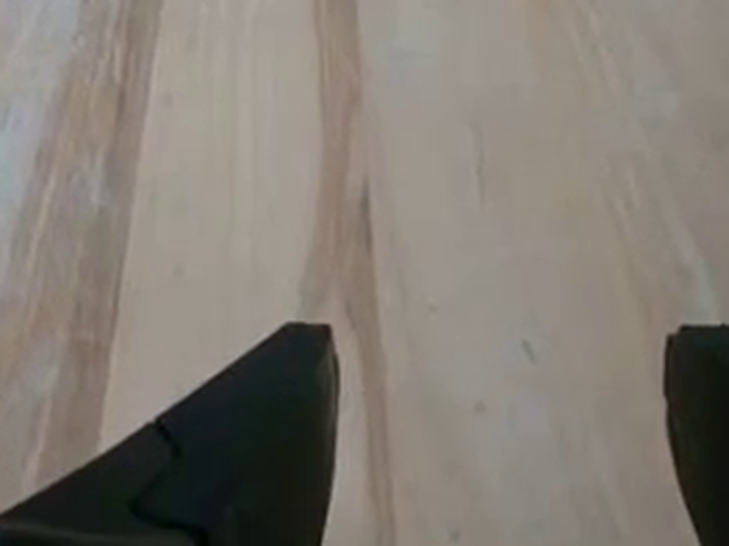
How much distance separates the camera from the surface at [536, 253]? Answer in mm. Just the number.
167
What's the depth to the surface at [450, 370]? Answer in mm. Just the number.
155
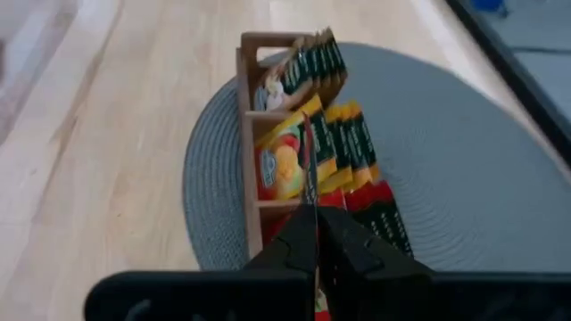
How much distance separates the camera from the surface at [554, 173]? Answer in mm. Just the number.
295
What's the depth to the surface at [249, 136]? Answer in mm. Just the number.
211
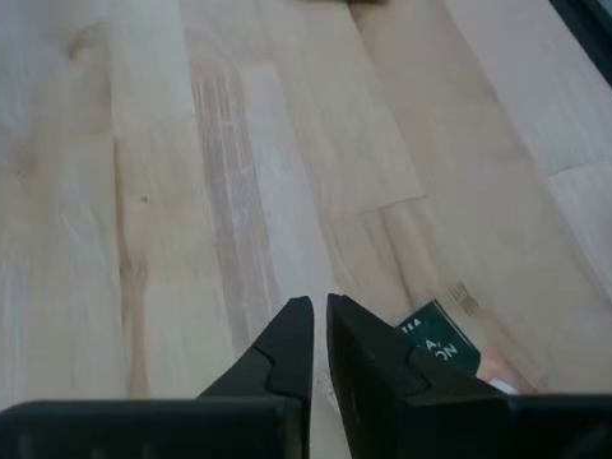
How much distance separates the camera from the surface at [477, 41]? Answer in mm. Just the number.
207
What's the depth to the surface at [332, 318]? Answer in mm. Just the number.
95
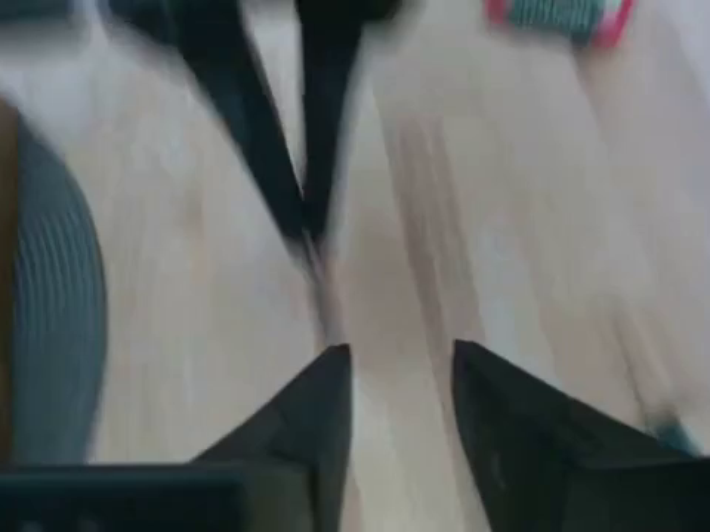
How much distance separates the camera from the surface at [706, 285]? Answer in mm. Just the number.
185
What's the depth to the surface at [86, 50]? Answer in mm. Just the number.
285
